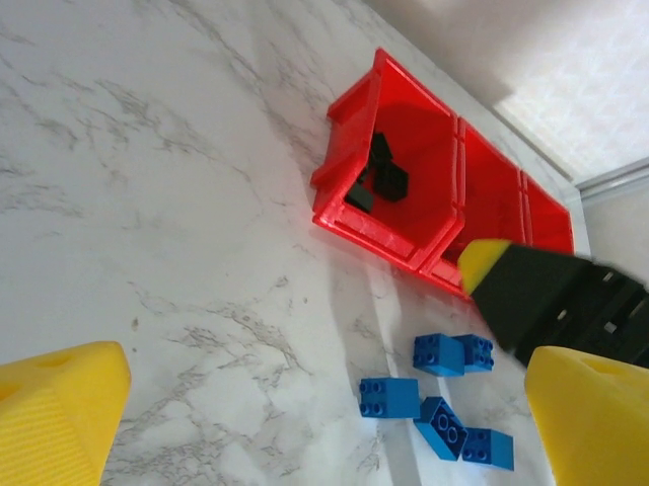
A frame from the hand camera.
Can I get the width of one of the blue bricks? -> 5.0 cm
Say the depth of the containers. -> 34.2 cm
Need depth of the blue bricks from the camera. -> 36.9 cm
